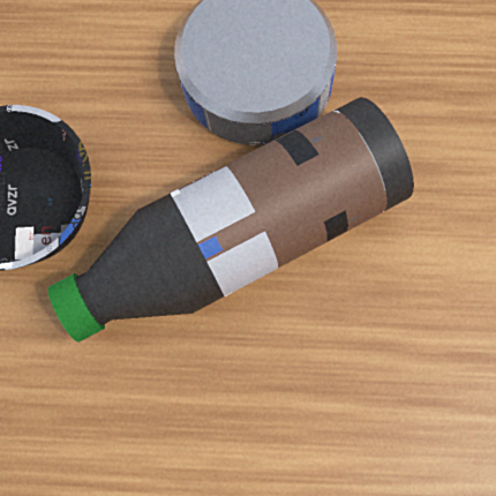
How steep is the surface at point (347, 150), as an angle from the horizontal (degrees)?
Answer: 4
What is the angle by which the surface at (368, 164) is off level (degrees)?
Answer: 24
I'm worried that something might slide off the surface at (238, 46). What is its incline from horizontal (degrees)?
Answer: 0
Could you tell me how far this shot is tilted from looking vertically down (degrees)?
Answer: 16
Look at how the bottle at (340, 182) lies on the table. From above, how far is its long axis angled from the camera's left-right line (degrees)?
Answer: 28
